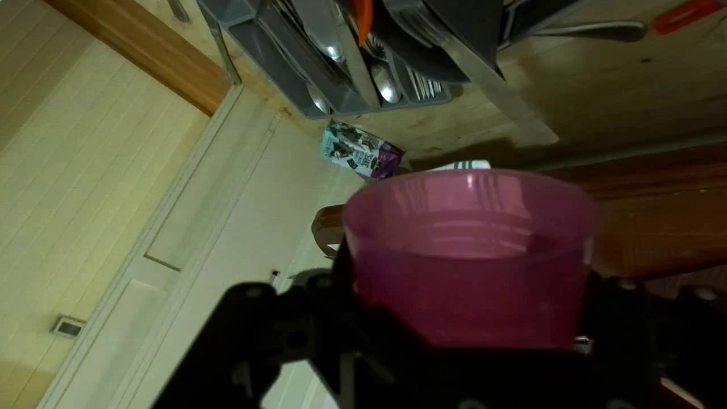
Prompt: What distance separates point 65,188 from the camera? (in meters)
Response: 2.210 m.

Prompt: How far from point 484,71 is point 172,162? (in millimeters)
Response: 2628 mm.

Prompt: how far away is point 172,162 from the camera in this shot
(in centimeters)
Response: 259.1 cm.

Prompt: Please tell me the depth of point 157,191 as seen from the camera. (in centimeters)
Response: 250.2 cm.

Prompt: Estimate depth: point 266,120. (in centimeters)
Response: 206.4 cm.

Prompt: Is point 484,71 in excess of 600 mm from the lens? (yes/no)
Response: No.

